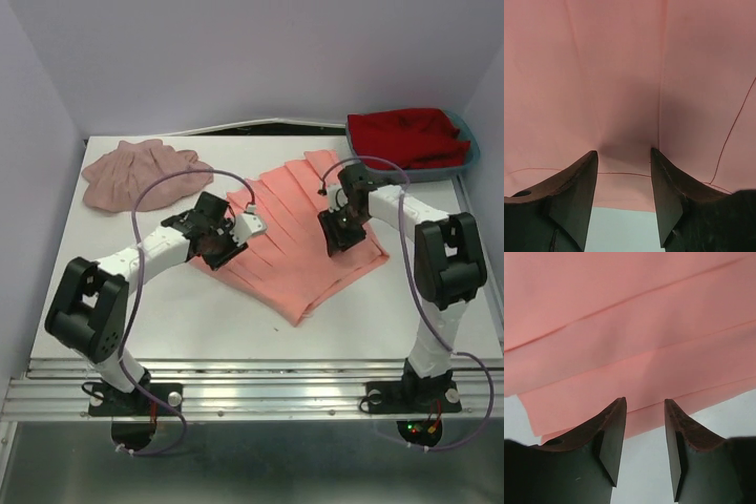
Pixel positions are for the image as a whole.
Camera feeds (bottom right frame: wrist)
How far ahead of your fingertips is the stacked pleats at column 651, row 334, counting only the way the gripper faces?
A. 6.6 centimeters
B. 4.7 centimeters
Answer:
A
